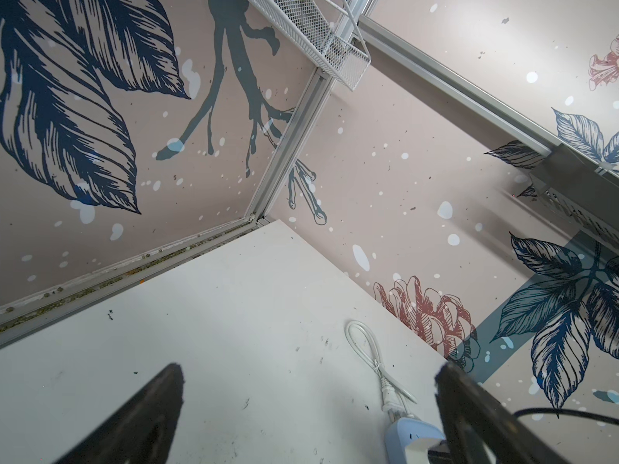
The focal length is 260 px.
Measured from the camera, the farther of the spot at x=613, y=409 and the spot at x=150, y=82 is the spot at x=613, y=409.
The spot at x=301, y=68 is at a depth of 48.2 centimeters.
The direct distance between the spot at x=21, y=232 and the spot at x=249, y=449 works out to 29.6 centimeters.
From the lens, the spot at x=419, y=297 is about 59.8 centimeters away.
The vector from the spot at x=301, y=68 to the spot at x=486, y=307 has a length of 58.9 centimeters.
The estimated depth of the spot at x=249, y=449 from the camera is 25.8 centimeters.
Of the spot at x=486, y=307 and the spot at x=21, y=232, the one with the larger depth is the spot at x=486, y=307.
